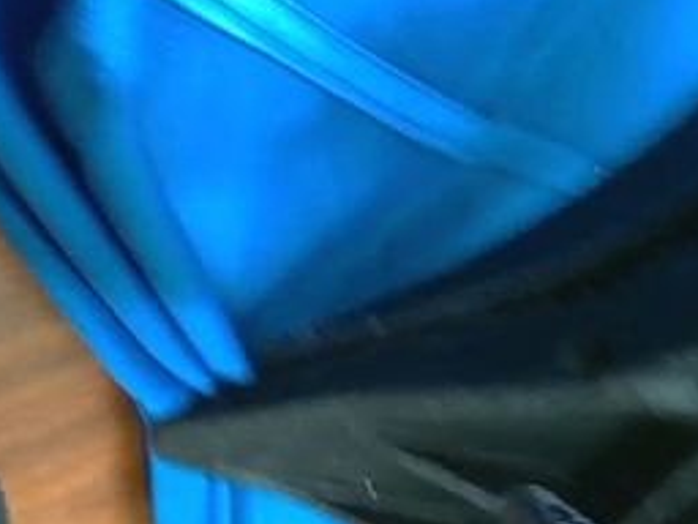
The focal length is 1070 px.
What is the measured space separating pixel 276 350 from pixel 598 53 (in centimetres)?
10.3

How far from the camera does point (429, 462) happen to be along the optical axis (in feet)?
0.604

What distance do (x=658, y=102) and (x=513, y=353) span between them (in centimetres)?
11.5

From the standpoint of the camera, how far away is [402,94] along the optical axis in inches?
7.64

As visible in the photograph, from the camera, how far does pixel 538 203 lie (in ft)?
0.795

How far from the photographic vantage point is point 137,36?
0.145 meters

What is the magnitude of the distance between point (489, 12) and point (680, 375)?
3.25 inches

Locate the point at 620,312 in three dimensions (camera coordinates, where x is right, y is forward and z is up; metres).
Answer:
(0.041, 0.163, -0.008)

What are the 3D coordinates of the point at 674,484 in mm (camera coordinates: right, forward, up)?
(52, 170, -36)

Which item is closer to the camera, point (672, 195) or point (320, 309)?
point (672, 195)

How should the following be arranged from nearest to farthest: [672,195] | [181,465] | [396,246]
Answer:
[672,195] → [181,465] → [396,246]

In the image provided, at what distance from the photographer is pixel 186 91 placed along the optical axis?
0.529 ft

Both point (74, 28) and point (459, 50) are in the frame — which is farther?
point (459, 50)

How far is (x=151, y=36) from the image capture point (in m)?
0.149

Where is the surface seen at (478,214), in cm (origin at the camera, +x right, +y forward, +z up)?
(2.8, 23.1, 1.0)

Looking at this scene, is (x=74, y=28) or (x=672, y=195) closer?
(x=74, y=28)

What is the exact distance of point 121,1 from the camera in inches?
5.34

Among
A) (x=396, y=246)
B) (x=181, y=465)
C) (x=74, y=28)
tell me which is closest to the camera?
(x=74, y=28)

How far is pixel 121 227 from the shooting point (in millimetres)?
154

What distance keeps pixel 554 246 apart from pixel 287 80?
0.052m

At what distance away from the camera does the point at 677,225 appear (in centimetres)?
16.4

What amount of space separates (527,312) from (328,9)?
2.29 inches

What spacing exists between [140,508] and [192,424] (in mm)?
51
